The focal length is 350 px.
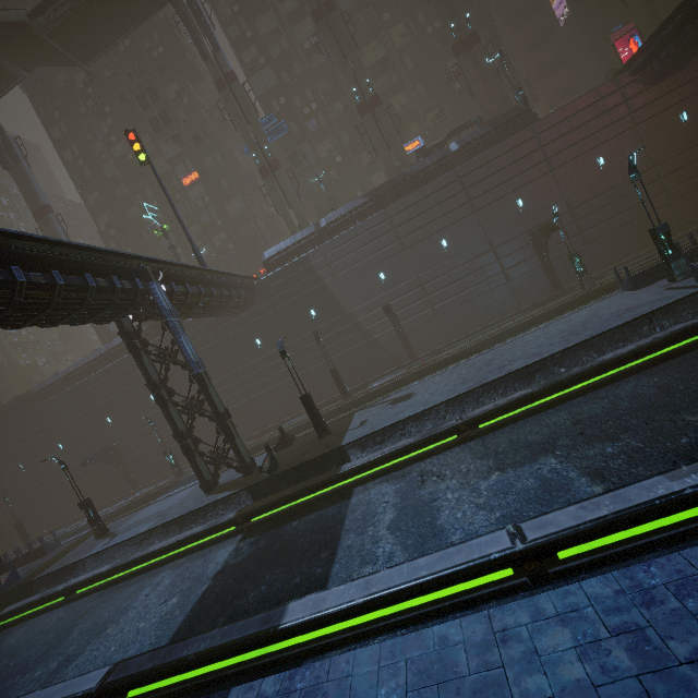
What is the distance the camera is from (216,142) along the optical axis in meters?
40.8

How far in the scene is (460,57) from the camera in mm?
29641

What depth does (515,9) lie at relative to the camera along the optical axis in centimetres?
3628

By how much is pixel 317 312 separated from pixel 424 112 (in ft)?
83.9

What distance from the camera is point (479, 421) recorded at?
12.7 m

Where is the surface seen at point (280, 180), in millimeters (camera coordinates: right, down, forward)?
(-6488, -16038, 33219)

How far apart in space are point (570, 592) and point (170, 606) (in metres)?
12.4

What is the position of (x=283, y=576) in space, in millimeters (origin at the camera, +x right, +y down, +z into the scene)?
(-1902, 6556, 10062)

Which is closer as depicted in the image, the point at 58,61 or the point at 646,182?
the point at 646,182

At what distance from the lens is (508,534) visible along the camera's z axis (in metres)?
6.48

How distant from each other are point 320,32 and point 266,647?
138 ft

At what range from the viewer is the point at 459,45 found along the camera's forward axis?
29.5 metres

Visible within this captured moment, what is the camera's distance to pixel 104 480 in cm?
3553

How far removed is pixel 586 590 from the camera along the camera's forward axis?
176 inches

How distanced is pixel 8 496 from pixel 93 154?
40.8 metres

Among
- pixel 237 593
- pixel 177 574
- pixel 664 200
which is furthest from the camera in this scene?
pixel 664 200

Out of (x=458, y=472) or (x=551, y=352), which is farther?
(x=551, y=352)

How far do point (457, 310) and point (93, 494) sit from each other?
132 feet

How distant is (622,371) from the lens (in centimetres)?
1157

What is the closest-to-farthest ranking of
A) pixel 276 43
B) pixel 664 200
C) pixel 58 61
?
pixel 664 200, pixel 58 61, pixel 276 43

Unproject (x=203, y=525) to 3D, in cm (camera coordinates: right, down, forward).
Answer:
(-641, 776, 1538)

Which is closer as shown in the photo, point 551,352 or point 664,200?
point 551,352

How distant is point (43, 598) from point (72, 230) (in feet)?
290
